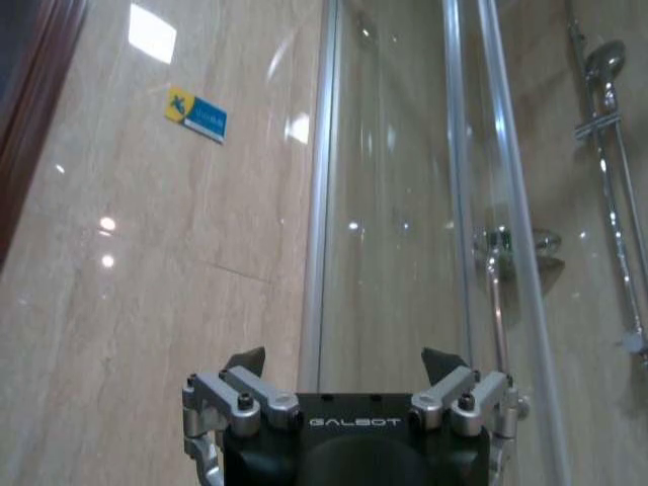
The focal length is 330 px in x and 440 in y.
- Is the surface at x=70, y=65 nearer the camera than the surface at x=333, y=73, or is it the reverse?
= surface at x=70, y=65
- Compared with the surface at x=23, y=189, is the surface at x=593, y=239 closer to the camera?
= no
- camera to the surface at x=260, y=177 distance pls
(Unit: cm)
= 71
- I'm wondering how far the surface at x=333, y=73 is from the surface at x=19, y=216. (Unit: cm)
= 69
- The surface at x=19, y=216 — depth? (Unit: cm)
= 47
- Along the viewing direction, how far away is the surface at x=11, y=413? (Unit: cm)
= 42
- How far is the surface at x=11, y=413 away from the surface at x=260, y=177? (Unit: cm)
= 47
